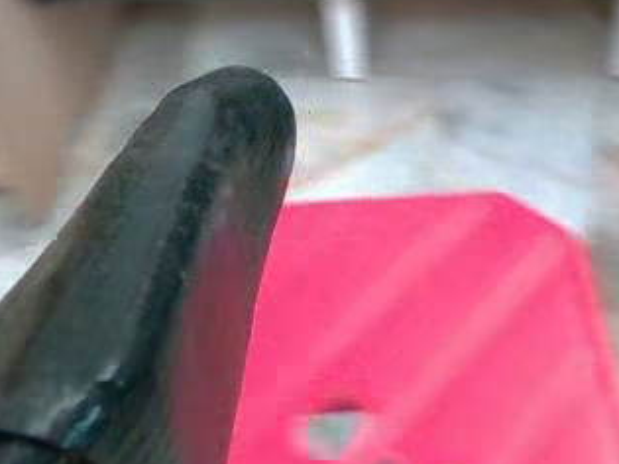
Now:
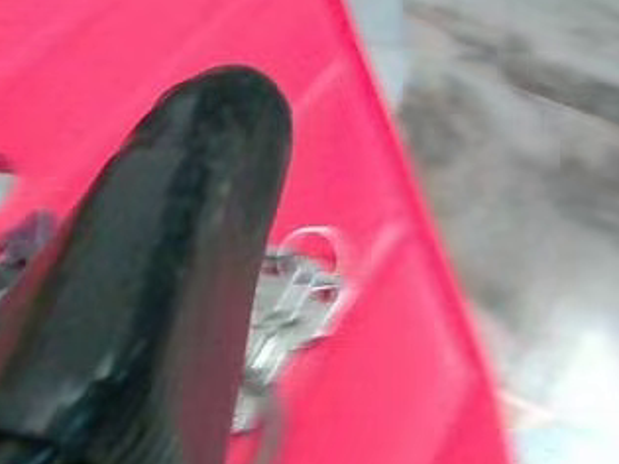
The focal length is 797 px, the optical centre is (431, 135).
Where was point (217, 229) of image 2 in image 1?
on the gripper
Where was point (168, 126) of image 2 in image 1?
on the gripper
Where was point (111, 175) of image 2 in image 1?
on the gripper
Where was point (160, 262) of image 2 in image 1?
on the gripper
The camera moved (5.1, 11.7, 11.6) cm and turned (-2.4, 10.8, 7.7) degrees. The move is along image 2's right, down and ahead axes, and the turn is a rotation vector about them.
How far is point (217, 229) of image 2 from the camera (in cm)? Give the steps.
In image 1: it moves with the camera, so can't triangulate
Estimated depth: about 6.8 cm
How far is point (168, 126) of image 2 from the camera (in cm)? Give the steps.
In image 1: it moves with the camera, so can't triangulate
Estimated depth: about 7.4 cm
